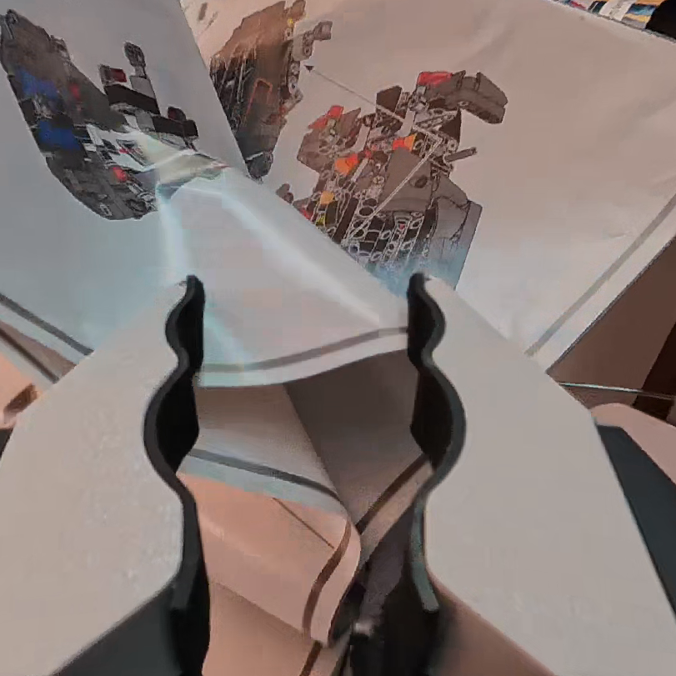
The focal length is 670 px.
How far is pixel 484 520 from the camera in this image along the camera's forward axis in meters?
0.078

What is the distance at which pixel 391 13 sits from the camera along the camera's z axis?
253mm

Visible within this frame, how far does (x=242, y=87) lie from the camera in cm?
25.9

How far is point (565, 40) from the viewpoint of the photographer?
238mm

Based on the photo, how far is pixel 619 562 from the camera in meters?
0.074

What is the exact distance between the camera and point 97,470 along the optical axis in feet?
0.274

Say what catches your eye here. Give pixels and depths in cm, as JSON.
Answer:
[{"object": "instruction booklet", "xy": [460, 160], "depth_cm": 22.7}]
